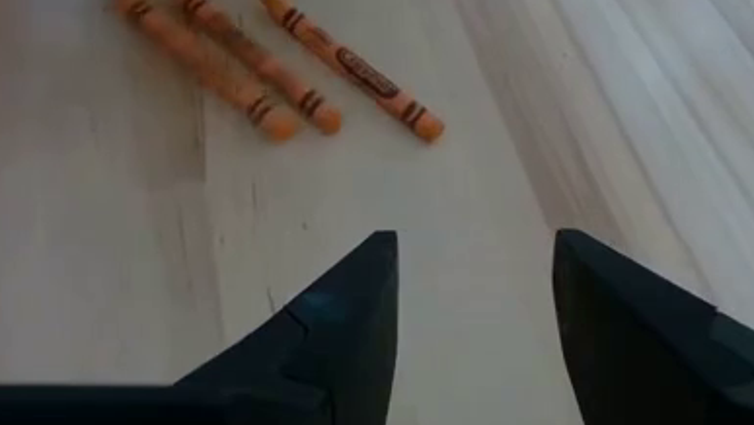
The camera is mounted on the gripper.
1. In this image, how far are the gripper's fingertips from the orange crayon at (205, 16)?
The orange crayon at (205, 16) is 171 mm away.
